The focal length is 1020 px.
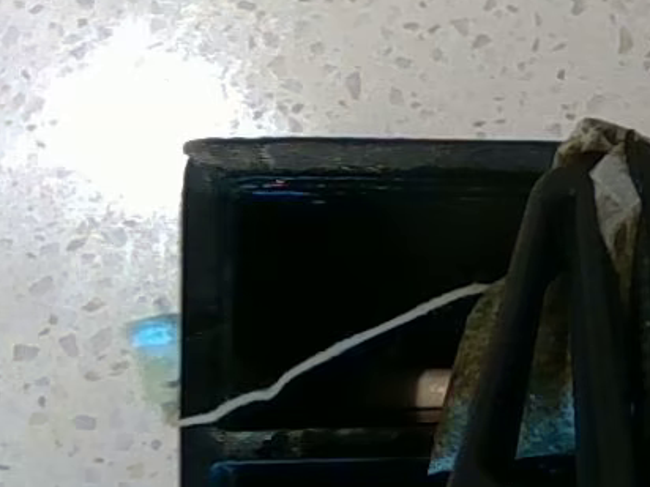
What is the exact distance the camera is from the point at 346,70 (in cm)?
22.5

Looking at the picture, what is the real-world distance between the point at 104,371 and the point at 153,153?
4.7 cm

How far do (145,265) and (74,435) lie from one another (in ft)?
0.121

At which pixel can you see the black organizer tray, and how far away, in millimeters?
(213, 311), 131 millimeters

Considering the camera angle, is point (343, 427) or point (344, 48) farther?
point (344, 48)

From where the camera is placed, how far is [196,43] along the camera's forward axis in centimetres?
22.9

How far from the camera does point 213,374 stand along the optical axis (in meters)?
0.132

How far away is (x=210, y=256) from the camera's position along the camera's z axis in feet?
0.428

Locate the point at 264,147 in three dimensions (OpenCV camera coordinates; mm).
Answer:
(-7, -12, 131)

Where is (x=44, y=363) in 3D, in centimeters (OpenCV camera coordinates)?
(-5.6, 2.4, 22.3)

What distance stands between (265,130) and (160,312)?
44mm

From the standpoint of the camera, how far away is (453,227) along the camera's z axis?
0.462 ft

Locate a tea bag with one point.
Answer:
[549, 391]

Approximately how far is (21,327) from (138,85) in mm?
56

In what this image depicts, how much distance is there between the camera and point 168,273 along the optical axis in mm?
222

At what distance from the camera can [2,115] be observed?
0.760ft

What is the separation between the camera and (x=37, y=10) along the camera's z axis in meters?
0.234
